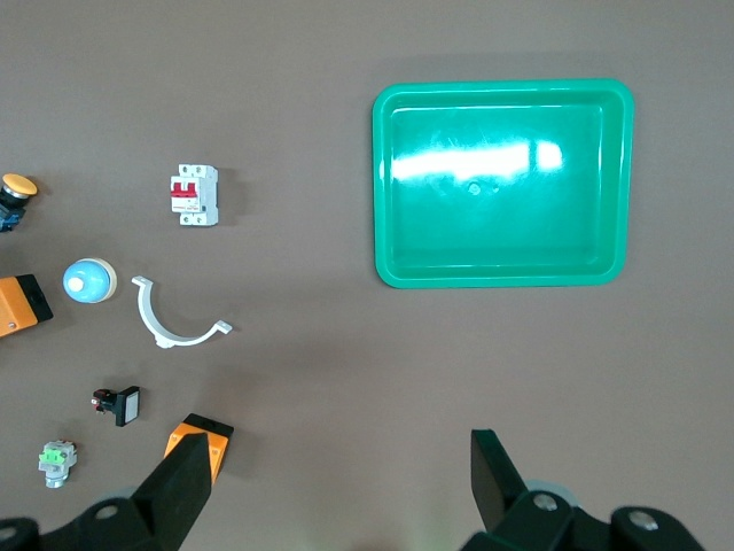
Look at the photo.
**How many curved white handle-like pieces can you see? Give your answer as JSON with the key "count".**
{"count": 1}

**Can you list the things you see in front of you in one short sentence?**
I see a green tray, a white circuit breaker with a red switch, a blue domed part, a curved white handle, two orange and black parts, a small black part with a pale face, a grey part with a green top, and a black and blue part with a yellow-orange cap.

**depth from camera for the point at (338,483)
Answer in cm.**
67.6

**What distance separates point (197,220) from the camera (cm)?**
57.6

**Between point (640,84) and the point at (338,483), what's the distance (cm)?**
70.6

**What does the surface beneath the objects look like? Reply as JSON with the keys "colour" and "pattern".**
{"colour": "grey", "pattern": "plain"}

